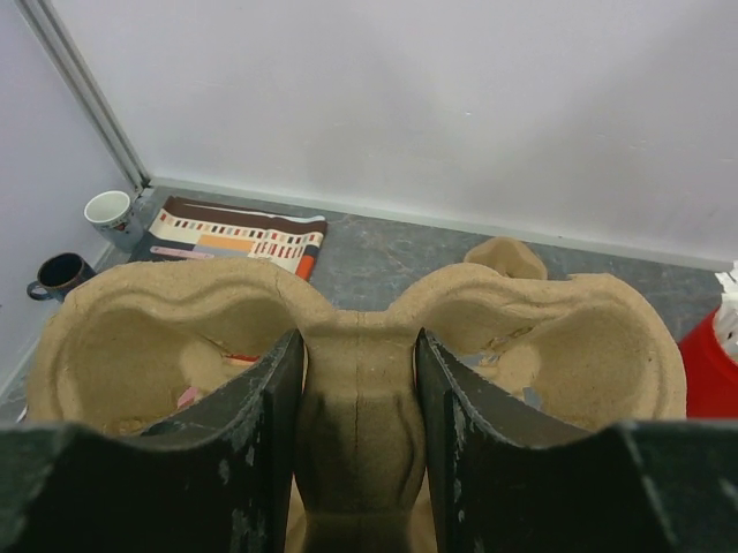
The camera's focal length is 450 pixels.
the camera and pixel <206, 27> less than 10 inches apart? Write 1 for yes and 0 for no. Answer: 0
the camera and pixel <647, 137> less than 30 inches apart? Write 1 for yes and 0 for no. Answer: 1
the camera and pixel <712, 188> less than 10 inches apart? Write 1 for yes and 0 for no. Answer: 0
the camera and pixel <436, 199> less than 21 inches apart? Write 1 for yes and 0 for no. Answer: 0
the camera and pixel <338, 202> less than 50 inches apart? Write 1 for yes and 0 for no. Answer: 1
the camera and pixel <724, 191> less than 18 inches apart? Write 1 for yes and 0 for no. Answer: 0
